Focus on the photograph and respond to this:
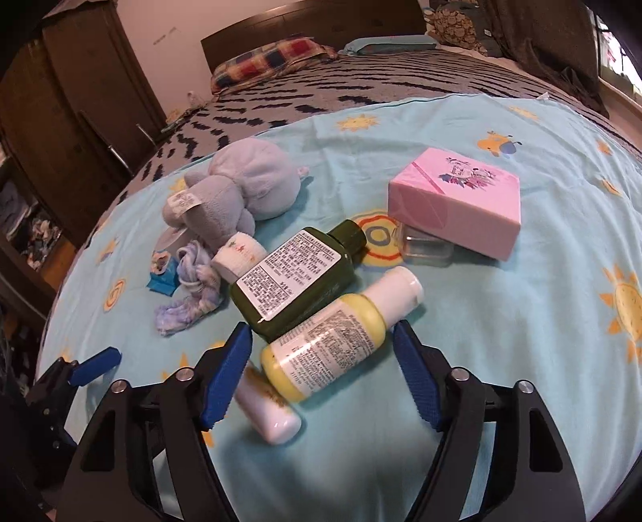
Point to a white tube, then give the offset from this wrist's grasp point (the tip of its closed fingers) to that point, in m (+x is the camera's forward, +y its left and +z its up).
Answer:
(267, 410), offset (-0.035, 0.024, -0.028)

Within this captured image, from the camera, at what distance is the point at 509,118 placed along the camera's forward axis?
22.1 centimetres

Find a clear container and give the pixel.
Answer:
(425, 245)

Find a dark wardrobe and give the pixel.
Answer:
(68, 100)

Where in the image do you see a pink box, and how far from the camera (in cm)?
(458, 201), 10.6 cm

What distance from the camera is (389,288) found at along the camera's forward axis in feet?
0.36

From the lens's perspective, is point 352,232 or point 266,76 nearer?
point 352,232

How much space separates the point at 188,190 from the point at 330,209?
10.5cm

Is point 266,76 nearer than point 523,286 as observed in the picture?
No

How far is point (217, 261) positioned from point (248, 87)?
1.31m

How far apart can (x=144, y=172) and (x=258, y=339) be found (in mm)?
739

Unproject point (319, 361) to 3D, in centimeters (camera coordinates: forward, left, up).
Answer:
(9.4, 0.0, -3.9)

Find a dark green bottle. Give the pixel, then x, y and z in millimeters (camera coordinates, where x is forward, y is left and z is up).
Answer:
(297, 277), at (124, 11, -7)

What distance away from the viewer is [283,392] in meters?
0.09

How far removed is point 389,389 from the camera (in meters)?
0.10

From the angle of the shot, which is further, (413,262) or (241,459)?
(413,262)

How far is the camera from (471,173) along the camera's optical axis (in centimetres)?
12.3

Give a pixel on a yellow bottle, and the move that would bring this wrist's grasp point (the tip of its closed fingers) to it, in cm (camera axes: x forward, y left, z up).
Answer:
(333, 345), offset (-3.4, -0.4, 0.4)

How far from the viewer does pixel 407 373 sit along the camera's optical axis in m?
0.09

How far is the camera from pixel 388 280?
11.3 centimetres

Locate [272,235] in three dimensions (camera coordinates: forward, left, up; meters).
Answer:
(0.189, 0.037, 0.022)

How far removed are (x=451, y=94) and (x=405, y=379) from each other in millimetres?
428

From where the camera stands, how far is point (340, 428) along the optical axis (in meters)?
0.09
